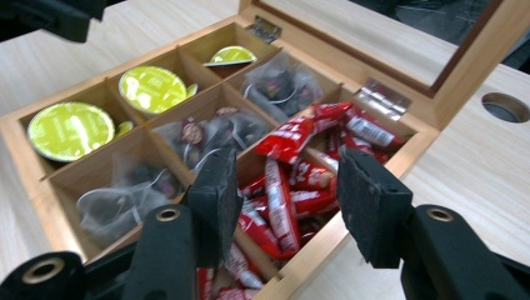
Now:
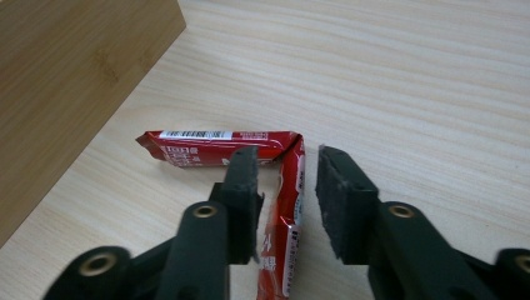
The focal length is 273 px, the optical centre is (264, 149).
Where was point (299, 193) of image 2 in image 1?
moved
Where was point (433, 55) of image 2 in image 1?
out of view
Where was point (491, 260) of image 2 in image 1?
out of view
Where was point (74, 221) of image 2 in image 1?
out of view
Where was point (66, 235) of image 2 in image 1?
out of view
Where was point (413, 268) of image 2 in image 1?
on the gripper
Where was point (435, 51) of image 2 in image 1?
out of view
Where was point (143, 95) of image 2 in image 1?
hidden
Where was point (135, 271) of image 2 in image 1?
on the gripper
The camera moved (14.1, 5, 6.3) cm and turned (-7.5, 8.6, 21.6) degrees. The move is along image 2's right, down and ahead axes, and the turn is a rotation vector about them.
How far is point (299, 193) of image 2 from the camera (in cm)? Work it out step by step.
Same point in image 1: it moved, so can't triangulate
Depth by eye ≈ 9.1 cm
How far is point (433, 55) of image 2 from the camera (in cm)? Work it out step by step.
Same point in image 1: out of view, so can't triangulate
Depth by eye ≈ 16.7 cm
